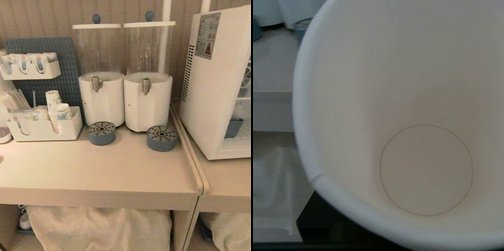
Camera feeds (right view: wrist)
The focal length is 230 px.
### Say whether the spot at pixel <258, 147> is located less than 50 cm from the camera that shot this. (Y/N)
N.

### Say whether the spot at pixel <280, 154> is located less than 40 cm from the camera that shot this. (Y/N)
N.

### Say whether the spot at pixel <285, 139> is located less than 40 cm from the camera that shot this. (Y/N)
N.

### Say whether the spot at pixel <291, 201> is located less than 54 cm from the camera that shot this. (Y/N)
N.

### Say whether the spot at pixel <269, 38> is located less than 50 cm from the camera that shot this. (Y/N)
N.

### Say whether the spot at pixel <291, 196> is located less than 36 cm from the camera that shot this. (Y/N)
N.

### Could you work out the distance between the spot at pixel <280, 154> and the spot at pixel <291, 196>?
It's about 13.9 cm.

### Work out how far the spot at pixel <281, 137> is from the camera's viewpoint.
Maybe 75.3 cm.

